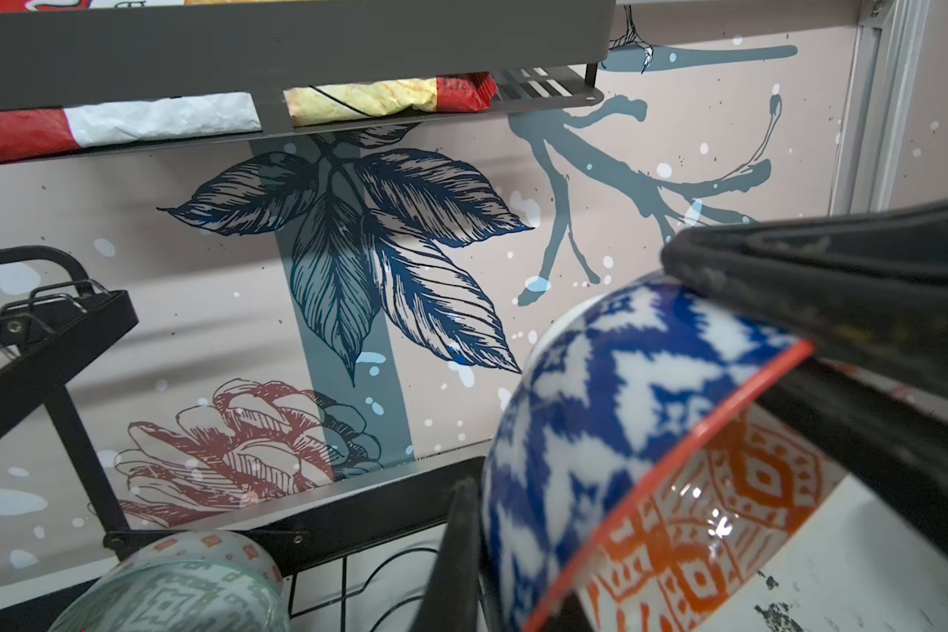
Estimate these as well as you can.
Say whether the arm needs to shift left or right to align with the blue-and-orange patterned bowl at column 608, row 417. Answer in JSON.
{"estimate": "right"}
